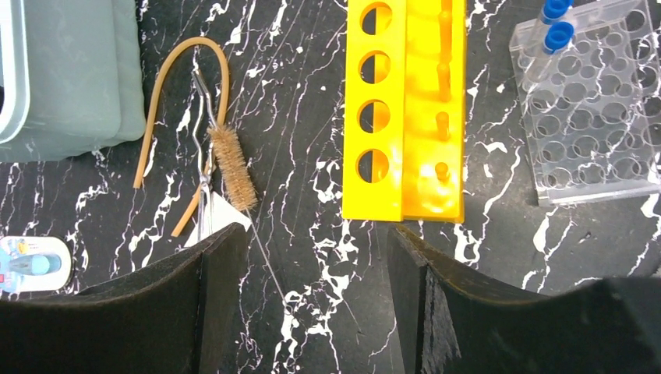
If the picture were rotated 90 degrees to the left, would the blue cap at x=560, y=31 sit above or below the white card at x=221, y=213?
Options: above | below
above
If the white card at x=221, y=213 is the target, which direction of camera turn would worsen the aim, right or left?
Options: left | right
right
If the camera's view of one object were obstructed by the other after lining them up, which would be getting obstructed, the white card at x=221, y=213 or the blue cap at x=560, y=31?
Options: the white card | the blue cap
the white card
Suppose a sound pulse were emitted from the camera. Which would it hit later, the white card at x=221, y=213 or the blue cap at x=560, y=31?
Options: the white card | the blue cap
the white card
